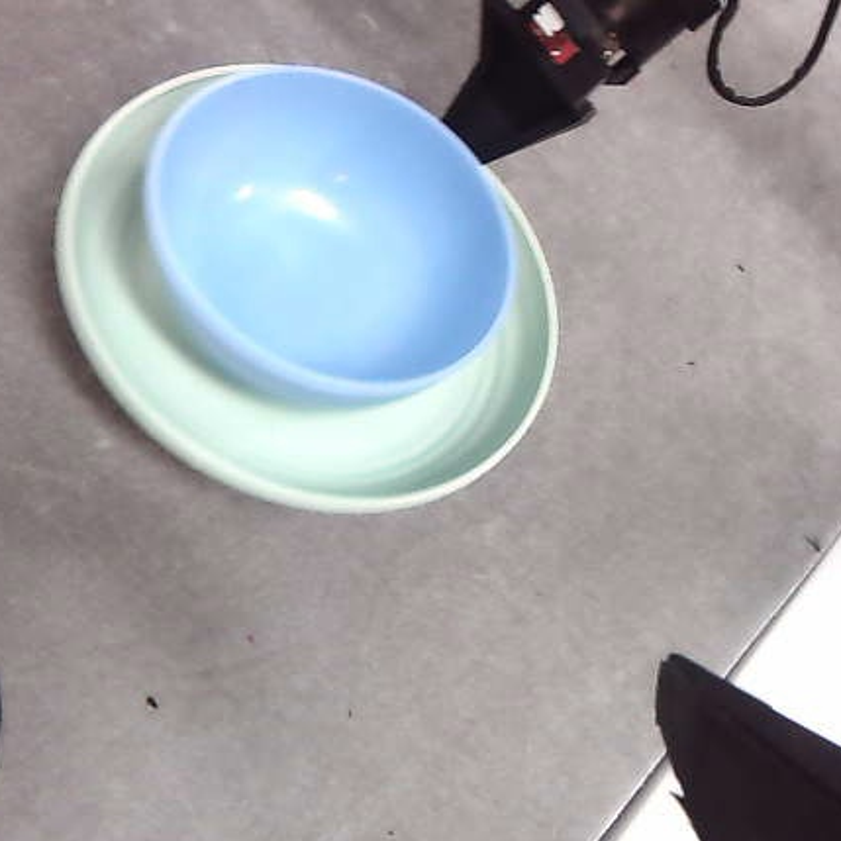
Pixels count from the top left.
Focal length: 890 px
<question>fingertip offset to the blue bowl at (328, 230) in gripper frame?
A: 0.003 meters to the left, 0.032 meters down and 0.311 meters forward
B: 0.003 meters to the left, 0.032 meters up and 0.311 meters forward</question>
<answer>B</answer>
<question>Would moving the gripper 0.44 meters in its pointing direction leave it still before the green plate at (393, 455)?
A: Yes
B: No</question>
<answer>B</answer>
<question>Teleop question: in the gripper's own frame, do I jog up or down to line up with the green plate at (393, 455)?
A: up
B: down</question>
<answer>B</answer>
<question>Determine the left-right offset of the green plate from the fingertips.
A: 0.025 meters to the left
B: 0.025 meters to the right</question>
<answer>B</answer>
